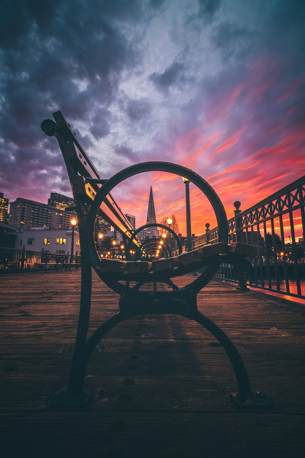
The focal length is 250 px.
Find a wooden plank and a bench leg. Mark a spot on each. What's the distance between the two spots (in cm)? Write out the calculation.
Wooden plank: pixel (242, 249), depth ~ 68.6 cm
Bench leg: pixel (237, 367), depth ~ 70.0 cm
Offset across the image ~ 33.7 cm
Depth offset = 70.0 - 68.6 = 1.4 cm
Total distance = sqrt(offset across the image**2 + depth offset**2) = sqrt(33.7**2 + 1.4**2) = 33.7 cm
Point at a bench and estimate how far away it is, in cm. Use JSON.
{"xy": [139, 271], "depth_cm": 70.5}
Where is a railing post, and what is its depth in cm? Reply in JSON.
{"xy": [238, 239], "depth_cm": 268.2}
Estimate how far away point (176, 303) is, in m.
0.73
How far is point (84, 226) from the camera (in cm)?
80.6
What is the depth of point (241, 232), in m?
2.68
